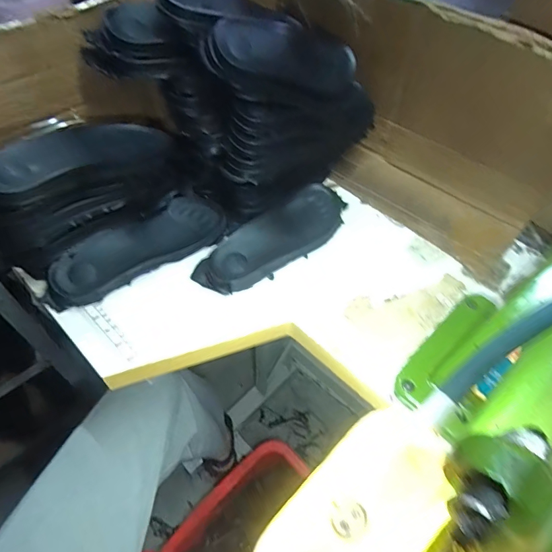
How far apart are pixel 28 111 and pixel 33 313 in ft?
1.375

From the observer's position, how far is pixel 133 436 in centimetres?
55.5

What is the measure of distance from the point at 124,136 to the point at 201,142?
105 millimetres

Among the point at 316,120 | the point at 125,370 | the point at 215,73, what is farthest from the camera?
the point at 316,120

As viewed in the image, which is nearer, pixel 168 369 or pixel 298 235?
pixel 168 369

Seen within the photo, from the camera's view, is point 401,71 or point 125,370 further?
point 401,71

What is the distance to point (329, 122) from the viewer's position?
57.6 cm

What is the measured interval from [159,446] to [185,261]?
26.1 centimetres

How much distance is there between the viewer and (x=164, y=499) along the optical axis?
1.070 m

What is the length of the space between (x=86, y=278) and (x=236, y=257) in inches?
7.60

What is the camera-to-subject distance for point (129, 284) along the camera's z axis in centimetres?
52.5

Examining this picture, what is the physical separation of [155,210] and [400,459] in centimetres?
50.8

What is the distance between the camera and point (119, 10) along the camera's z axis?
0.531 m

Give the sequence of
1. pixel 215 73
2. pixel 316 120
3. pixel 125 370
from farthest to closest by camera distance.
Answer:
pixel 316 120, pixel 215 73, pixel 125 370

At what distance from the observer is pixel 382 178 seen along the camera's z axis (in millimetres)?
676

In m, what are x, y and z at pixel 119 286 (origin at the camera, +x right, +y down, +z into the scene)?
(-0.204, 0.014, 0.517)

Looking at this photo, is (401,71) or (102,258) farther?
(401,71)

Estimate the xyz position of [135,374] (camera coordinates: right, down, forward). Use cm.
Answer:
(-16.2, 11.3, 46.0)

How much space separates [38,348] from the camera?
0.849 metres

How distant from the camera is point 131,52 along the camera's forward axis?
0.527m

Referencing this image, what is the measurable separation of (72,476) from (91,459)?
2.8 cm

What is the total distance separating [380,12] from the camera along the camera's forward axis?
0.551 m

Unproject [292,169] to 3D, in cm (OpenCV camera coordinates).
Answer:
(2.4, -15.9, 59.3)
